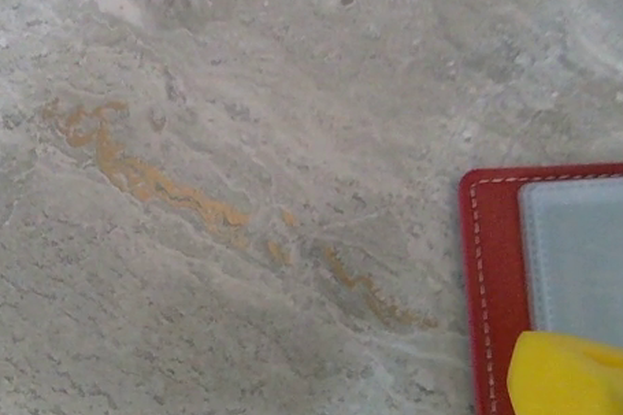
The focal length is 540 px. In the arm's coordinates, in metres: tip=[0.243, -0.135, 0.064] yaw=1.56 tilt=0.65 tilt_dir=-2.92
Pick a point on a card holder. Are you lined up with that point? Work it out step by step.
Card holder: pixel (490, 284)
Going straight down, the gripper lands at: (275, 328)
Offset right in the picture ~ 0.054 m
Offset up in the picture ~ 0.012 m
Picture right, in the arm's axes = (cos(yaw), sin(yaw)) = (cos(1.56), sin(1.56)) = (0.011, 1.000)
Picture up, in the arm's axes = (-sin(yaw), cos(yaw)) = (-1.000, 0.011)
Move = offset right * picture right + offset up * picture up = 0.054 * (0.011, 1.000) + 0.012 * (-1.000, 0.011) = (-0.011, 0.054) m
New position = tip + move = (0.243, -0.135) + (-0.011, 0.054) = (0.232, -0.081) m
Distance to move = sqrt((-0.011)**2 + 0.054**2) = 0.055 m
Lined up (within 0.02 m)? 0.055 >= 0.02, so no
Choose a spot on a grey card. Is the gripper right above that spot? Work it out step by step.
Grey card: pixel (599, 256)
Going straight down, the gripper lands at: (275, 328)
Offset right in the picture ~ 0.079 m
Offset up in the picture ~ 0.018 m
Picture right, in the arm's axes = (cos(yaw), sin(yaw)) = (cos(1.56), sin(1.56)) = (0.011, 1.000)
Picture up, in the arm's axes = (-sin(yaw), cos(yaw)) = (-1.000, 0.011)
Move = offset right * picture right + offset up * picture up = 0.079 * (0.011, 1.000) + 0.018 * (-1.000, 0.011) = (-0.017, 0.079) m
New position = tip + move = (0.243, -0.135) + (-0.017, 0.079) = (0.226, -0.056) m
Distance to move = sqrt((-0.017)**2 + 0.079**2) = 0.081 m
Lined up (within 0.02 m)? 0.081 >= 0.02, so no
